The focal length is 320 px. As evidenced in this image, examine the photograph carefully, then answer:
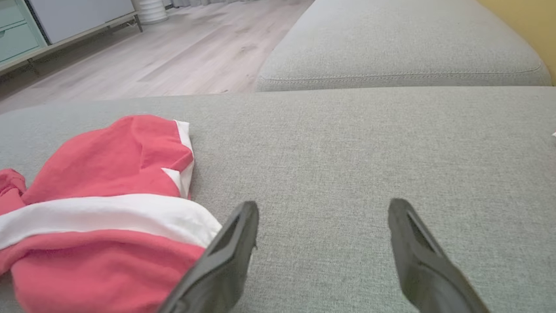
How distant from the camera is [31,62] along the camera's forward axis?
2.279 meters

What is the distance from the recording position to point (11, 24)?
2.014 meters

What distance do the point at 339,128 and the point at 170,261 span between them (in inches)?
8.46

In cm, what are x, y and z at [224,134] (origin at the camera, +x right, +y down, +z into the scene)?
(-5.4, -2.2, 34.7)

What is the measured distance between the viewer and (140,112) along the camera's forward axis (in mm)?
453

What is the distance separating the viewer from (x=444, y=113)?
0.322 m

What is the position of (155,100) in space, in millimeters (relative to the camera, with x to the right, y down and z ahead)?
(-175, -79, 496)

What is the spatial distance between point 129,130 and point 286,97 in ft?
0.630

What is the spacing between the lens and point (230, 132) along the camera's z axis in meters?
0.347

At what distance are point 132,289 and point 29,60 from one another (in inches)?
104.70

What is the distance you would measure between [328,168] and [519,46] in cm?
54.4

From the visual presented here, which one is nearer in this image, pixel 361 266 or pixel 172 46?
pixel 361 266

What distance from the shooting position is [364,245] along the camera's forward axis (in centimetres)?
19.9

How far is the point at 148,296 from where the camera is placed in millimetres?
147

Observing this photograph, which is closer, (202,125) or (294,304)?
(294,304)

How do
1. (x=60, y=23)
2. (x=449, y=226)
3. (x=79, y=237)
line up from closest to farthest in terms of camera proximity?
(x=79, y=237)
(x=449, y=226)
(x=60, y=23)

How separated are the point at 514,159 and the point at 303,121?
0.653 ft

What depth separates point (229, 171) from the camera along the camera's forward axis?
28.7cm

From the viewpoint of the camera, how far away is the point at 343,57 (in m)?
0.608

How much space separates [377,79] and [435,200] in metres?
0.387

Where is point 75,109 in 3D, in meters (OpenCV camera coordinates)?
(-0.296, -0.067, 0.516)

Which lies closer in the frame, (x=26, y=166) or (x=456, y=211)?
(x=456, y=211)

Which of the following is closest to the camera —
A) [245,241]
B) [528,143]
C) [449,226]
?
[245,241]
